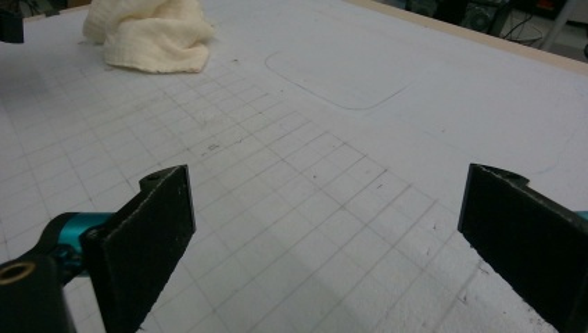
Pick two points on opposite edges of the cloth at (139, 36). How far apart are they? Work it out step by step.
Actual span ≈ 15.8 cm
Edge pixels: (86, 36), (211, 36)
Span in the image = 211 − 86 = 125 px
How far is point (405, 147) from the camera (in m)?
0.231
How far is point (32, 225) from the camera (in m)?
0.185
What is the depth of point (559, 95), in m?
0.281
